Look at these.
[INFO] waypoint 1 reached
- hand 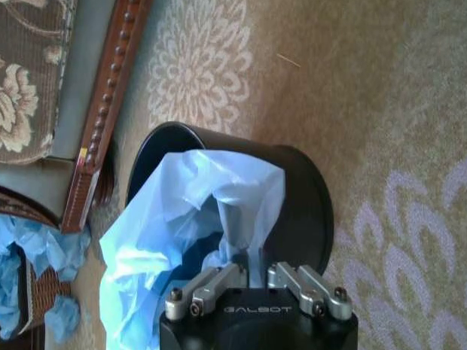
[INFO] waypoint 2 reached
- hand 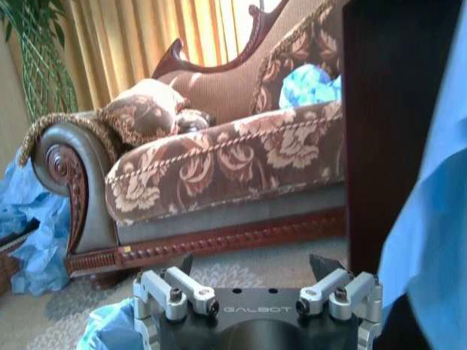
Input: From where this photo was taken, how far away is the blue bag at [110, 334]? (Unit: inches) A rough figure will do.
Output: 20in.
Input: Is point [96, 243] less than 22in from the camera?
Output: No.
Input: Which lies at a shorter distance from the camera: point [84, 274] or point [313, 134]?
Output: Point [313, 134].
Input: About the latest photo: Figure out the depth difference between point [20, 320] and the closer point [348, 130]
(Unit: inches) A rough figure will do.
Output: 20in.
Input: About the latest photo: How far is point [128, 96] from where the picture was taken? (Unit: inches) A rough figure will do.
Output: 45in.
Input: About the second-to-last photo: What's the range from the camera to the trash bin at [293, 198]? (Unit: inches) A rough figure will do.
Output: 14in.
